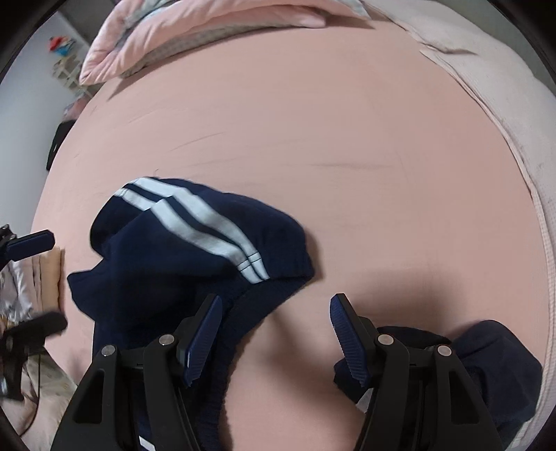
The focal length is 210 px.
**Find the distance between the sheet at 312,138 and the camera.**
Maybe 20.4 cm.

**Find the distance between the trousers at 181,243 and the camera.**
Maybe 15.1 cm.

**Find the distance between point 375,339 and the camera.**
Maybe 7.4 cm.

